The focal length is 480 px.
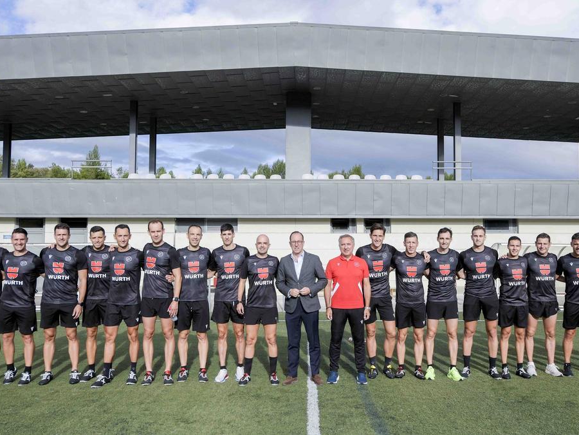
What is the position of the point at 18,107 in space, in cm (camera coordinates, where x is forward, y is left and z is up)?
(2073, 1117, 452)

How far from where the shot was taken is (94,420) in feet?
16.9

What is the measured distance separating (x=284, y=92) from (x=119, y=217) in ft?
24.3

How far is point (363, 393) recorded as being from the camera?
19.4 ft

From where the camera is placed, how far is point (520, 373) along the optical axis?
21.4ft

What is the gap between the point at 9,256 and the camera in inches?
259

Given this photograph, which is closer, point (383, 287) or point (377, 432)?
point (377, 432)

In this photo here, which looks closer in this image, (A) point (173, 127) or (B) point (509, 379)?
(B) point (509, 379)

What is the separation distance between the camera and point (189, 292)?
6546 millimetres

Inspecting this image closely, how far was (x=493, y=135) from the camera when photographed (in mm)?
24450

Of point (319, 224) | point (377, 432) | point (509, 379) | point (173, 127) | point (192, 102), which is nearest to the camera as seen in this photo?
point (377, 432)

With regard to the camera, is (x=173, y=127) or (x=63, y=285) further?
(x=173, y=127)

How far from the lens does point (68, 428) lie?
16.1 ft

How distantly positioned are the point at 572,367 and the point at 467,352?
1.82 meters

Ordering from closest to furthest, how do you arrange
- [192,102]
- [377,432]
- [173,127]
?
[377,432] < [192,102] < [173,127]

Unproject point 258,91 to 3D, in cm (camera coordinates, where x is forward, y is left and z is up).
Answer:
(1828, 115, 471)

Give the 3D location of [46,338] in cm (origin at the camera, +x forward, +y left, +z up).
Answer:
(652, 316, -158)

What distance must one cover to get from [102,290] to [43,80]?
43.1 ft

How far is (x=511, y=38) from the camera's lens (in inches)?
606

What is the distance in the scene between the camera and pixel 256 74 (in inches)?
644

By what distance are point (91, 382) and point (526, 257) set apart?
6.19m

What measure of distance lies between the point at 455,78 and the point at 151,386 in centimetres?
1405

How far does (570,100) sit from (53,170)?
50.2 m
